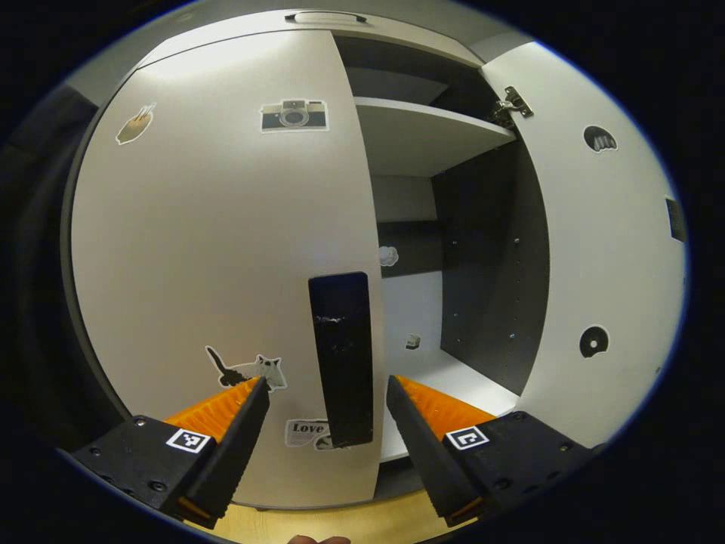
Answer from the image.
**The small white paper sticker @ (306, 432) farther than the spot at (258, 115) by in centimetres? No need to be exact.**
About 3 cm.

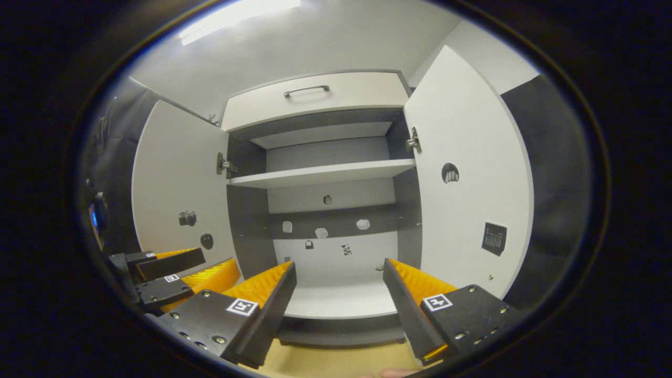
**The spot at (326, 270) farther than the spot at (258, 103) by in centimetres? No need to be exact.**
About 30 cm.

